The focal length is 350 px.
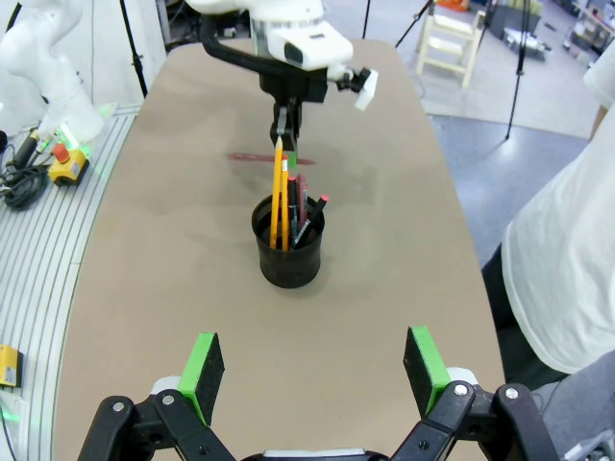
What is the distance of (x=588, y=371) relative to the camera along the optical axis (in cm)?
122.1

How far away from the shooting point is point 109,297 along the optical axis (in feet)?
1.428

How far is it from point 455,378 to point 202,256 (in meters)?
0.424

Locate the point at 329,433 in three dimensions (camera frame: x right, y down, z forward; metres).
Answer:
(0.025, 0.222, 0.356)

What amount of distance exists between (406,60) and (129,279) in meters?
2.812

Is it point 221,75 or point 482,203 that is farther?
point 482,203

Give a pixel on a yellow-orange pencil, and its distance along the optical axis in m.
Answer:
(278, 192), 0.402 m

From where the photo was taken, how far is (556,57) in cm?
310.8

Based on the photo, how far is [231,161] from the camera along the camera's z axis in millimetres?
574

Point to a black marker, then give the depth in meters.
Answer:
(309, 219), 0.411 meters

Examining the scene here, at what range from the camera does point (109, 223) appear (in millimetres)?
502

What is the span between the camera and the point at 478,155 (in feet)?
6.544

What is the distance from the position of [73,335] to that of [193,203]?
10.79 inches

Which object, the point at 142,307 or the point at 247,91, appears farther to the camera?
the point at 247,91

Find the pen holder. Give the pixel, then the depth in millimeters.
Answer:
(288, 257), 391 millimeters

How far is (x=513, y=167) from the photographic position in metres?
1.957

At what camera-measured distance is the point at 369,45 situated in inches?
32.19

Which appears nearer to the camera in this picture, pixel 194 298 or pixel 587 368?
pixel 194 298

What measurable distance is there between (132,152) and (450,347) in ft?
2.042

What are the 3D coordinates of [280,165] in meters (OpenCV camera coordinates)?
(-0.031, -0.085, 0.396)
